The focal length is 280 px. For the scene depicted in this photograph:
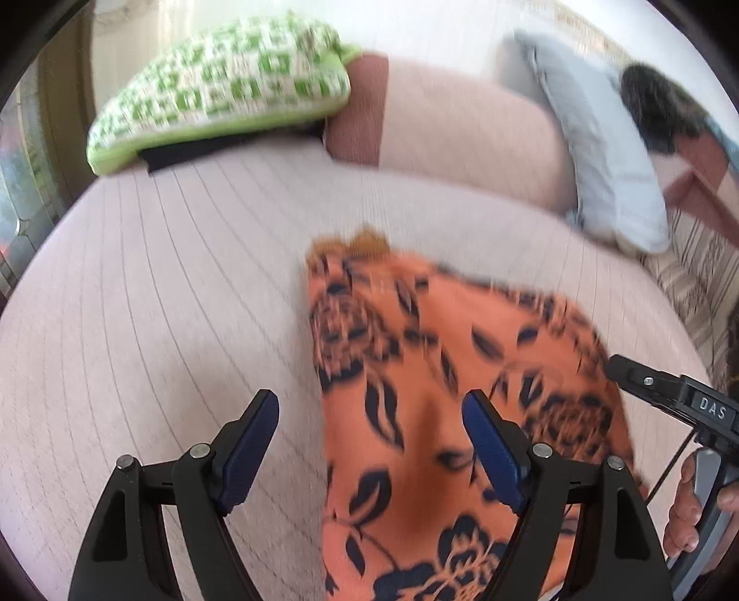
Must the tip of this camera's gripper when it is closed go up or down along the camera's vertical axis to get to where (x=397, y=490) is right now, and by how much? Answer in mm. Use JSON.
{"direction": "down", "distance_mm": 42}

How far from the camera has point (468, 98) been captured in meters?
0.384

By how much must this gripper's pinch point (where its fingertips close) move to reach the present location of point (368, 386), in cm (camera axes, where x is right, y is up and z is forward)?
(0.1, 0.1, 0.7)

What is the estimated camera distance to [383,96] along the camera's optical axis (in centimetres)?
38.2

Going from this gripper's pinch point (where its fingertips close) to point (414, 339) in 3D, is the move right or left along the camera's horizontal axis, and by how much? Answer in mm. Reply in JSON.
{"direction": "right", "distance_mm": 29}

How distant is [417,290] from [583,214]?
50.2 centimetres

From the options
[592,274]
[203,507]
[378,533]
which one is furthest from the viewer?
[592,274]

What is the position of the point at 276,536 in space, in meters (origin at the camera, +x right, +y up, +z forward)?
(-0.056, -0.135, 0.130)

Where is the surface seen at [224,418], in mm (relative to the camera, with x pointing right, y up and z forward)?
(-100, -70, 171)

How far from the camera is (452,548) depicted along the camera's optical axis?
0.096 metres

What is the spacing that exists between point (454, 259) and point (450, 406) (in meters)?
0.210

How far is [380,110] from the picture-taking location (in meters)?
0.394

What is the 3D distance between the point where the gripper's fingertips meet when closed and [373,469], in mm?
37

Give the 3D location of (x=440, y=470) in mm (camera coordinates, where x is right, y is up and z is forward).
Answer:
(35, -73, 119)

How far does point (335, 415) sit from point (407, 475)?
0.045 meters

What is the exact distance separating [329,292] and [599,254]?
0.553 meters

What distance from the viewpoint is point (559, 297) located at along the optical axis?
228 millimetres

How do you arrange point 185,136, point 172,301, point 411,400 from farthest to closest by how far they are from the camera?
1. point 185,136
2. point 172,301
3. point 411,400

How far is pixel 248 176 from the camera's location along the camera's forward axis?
0.354 m

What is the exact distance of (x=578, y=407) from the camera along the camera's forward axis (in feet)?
0.506

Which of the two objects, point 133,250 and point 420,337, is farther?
point 133,250

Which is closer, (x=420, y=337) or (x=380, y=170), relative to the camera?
(x=420, y=337)

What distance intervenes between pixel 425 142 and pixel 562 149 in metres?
0.309

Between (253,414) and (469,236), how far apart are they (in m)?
0.342

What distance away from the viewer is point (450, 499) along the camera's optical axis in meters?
0.112

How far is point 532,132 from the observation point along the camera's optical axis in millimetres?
403
